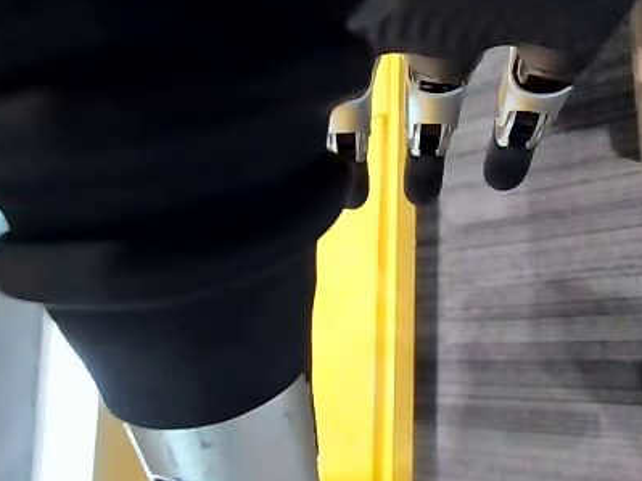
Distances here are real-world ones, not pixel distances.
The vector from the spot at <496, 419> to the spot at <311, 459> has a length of 0.59 m.
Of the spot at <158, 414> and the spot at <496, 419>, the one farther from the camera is the spot at <496, 419>.
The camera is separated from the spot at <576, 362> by 0.56 m.
